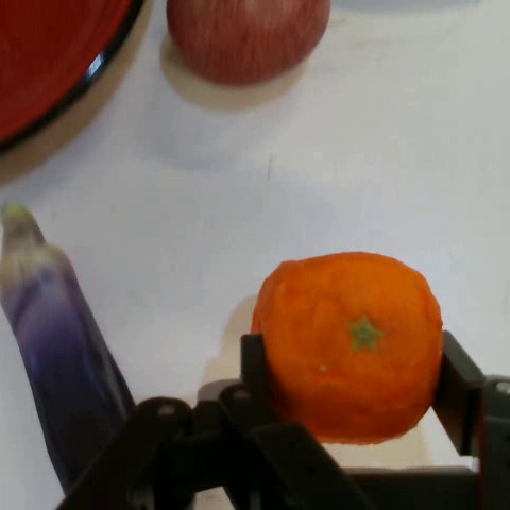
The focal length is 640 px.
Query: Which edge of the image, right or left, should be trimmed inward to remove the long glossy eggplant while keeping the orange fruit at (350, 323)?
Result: Left.
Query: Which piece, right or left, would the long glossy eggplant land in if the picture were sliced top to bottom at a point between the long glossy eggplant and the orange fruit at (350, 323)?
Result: Left.
